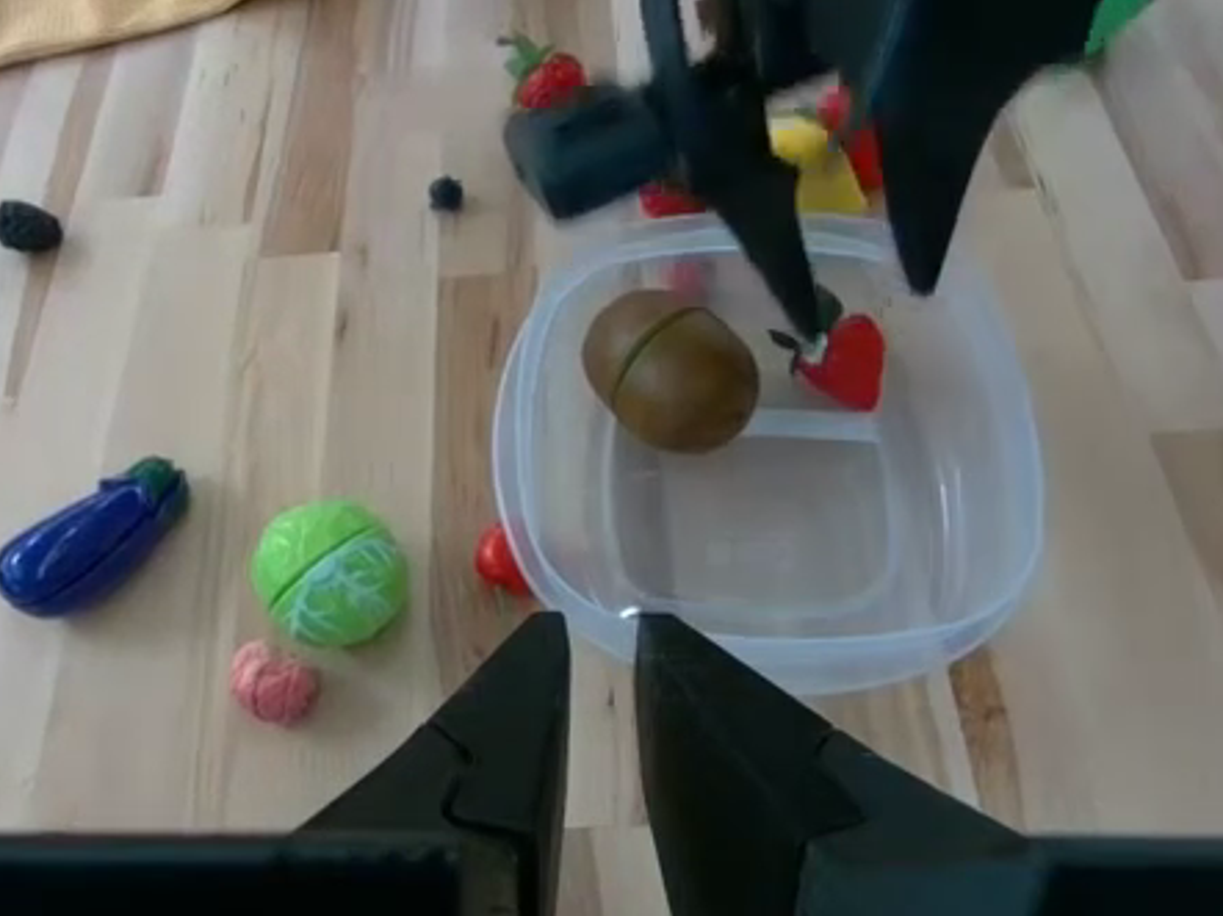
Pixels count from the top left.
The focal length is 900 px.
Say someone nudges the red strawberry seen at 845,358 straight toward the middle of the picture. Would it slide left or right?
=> left
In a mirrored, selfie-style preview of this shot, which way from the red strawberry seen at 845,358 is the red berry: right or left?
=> right
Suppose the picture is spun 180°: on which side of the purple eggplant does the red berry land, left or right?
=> left
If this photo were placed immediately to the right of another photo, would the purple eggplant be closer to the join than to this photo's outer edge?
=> yes
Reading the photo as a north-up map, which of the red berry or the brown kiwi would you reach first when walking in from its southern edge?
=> the red berry
